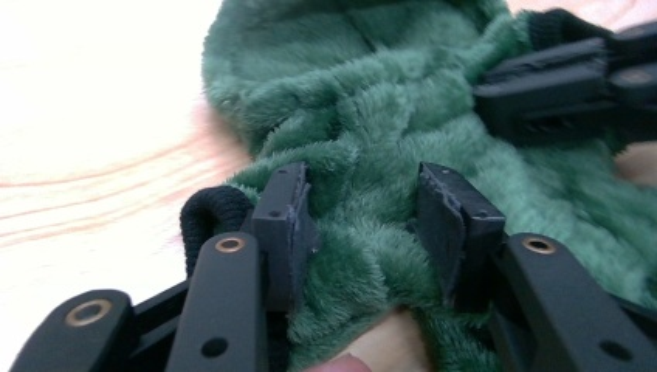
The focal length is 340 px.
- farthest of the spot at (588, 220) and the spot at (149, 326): spot at (588, 220)
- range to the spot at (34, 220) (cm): 10
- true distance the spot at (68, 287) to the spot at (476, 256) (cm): 11
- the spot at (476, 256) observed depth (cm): 7
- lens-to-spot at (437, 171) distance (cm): 9
